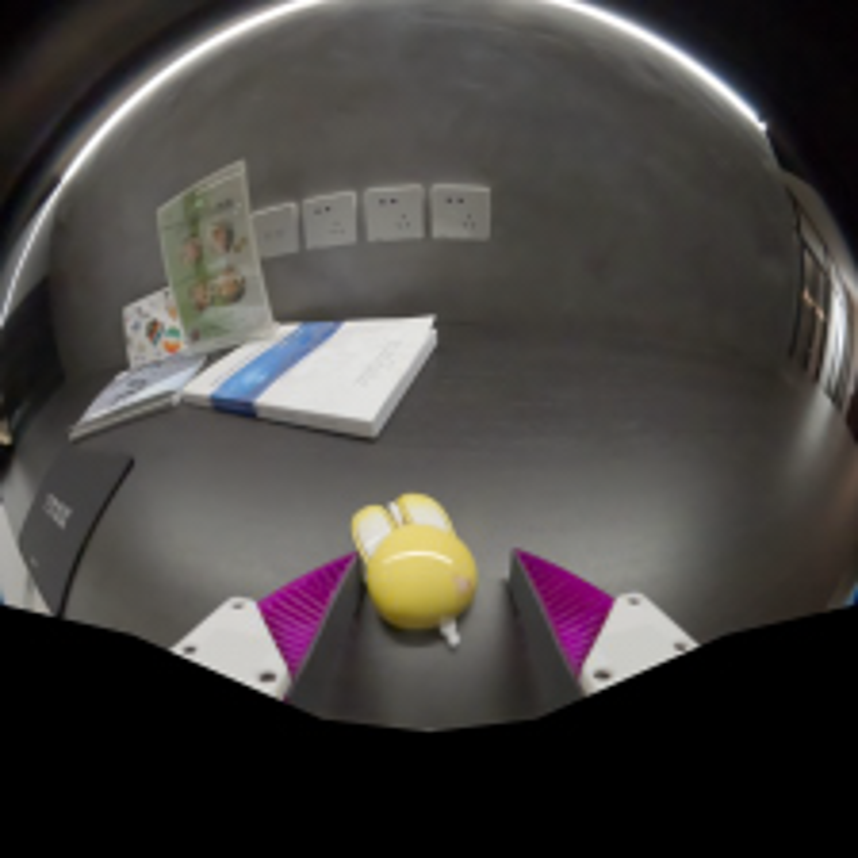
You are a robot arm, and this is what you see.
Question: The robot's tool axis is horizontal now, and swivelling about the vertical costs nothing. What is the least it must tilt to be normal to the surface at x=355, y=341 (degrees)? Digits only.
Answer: 87

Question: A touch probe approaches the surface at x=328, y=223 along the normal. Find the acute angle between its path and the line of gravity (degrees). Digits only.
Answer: 90

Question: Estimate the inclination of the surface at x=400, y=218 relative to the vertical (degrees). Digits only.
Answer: 0

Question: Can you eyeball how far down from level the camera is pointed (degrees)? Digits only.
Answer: 37

